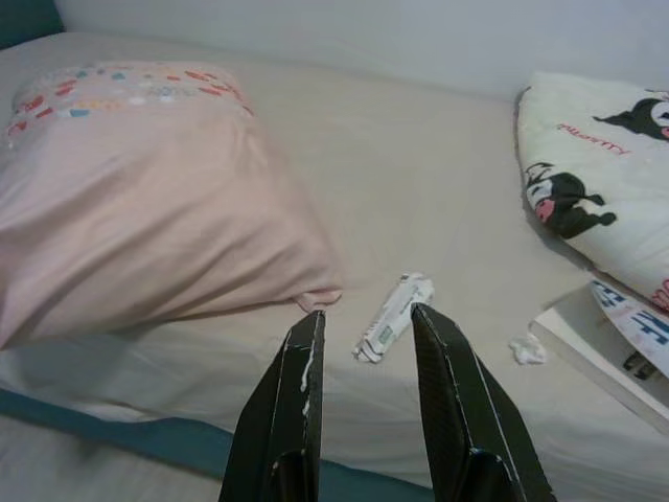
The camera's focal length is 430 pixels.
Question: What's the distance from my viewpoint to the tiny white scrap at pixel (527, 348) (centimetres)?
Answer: Maybe 45.5 cm.

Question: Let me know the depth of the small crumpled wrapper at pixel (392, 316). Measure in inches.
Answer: The depth is 18.8 in.

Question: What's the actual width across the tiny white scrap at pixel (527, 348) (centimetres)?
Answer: Maybe 3.3 cm.

